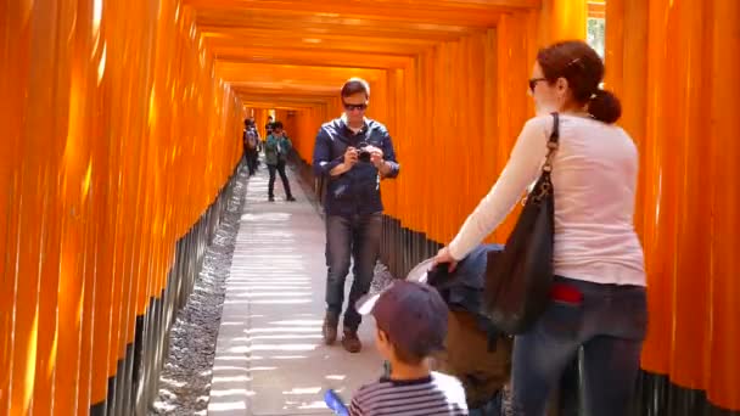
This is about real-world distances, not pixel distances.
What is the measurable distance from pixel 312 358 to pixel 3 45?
13.4 ft

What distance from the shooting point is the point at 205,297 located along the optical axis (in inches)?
325

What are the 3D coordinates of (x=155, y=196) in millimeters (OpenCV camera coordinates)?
(-1266, -68, 4703)

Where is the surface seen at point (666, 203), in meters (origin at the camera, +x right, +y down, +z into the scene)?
(1.27, -0.02, 3.42)

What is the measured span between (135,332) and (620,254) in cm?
258

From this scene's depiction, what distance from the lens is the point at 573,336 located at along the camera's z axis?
7.97 feet

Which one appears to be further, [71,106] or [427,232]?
[427,232]

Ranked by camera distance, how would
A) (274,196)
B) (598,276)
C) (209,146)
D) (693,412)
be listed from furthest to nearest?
(274,196) → (209,146) → (693,412) → (598,276)

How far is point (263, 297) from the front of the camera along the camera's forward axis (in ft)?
26.4

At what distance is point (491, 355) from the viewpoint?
9.79ft

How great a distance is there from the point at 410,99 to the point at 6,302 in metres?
7.07

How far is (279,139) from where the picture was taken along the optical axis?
19.1 meters

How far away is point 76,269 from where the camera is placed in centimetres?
255

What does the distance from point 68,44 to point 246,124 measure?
2273 centimetres

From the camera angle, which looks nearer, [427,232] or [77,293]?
[77,293]

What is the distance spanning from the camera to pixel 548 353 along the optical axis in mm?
2494

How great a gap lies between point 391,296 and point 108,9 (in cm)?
167

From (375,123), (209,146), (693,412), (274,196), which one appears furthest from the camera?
(274,196)

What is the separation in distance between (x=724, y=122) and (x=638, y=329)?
0.97m

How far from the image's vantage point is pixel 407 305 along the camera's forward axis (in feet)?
7.13

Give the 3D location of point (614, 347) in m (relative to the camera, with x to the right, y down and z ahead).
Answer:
(0.74, 0.42, 2.43)

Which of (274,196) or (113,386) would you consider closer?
(113,386)

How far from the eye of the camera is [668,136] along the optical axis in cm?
342
